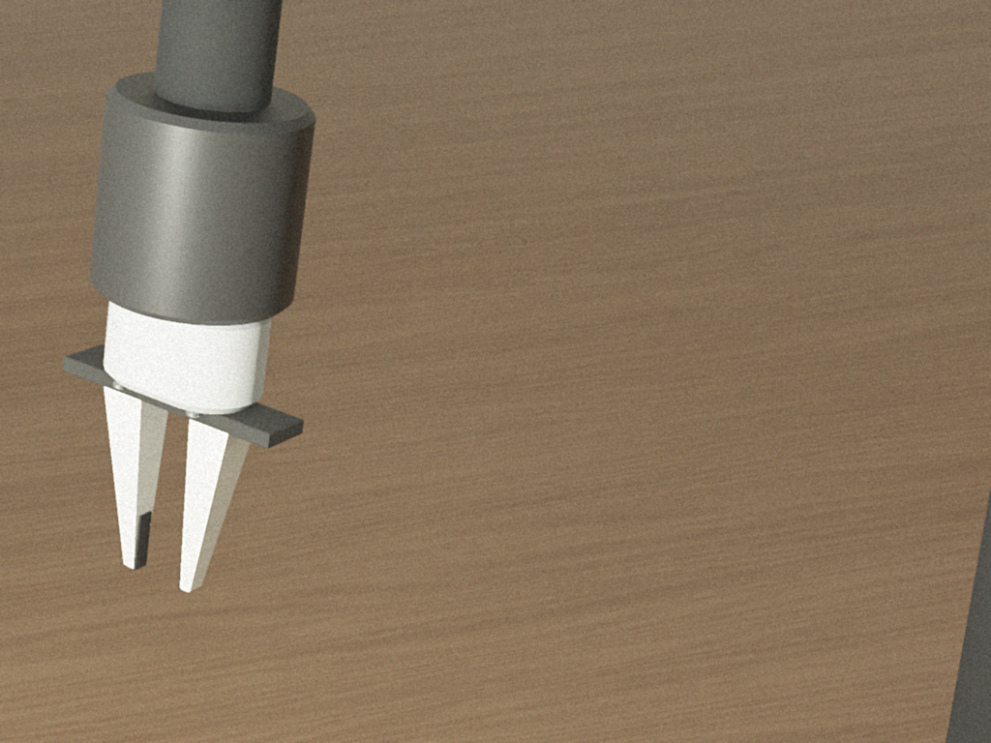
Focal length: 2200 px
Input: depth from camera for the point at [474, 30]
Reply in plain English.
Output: Relative to the camera, the point at [474, 30] sits at a depth of 7.5 ft.
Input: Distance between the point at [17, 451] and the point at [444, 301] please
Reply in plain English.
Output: Straight-line distance, the point at [17, 451] to the point at [444, 301]: 1.2 ft.
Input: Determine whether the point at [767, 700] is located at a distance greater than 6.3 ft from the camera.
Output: No.
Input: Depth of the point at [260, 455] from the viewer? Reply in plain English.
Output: The distance between the lens and the point at [260, 455] is 4.9 ft.
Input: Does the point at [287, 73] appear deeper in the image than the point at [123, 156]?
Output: Yes.
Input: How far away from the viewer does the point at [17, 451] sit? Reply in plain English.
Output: From the look of it, the point at [17, 451] is 4.9 ft from the camera.
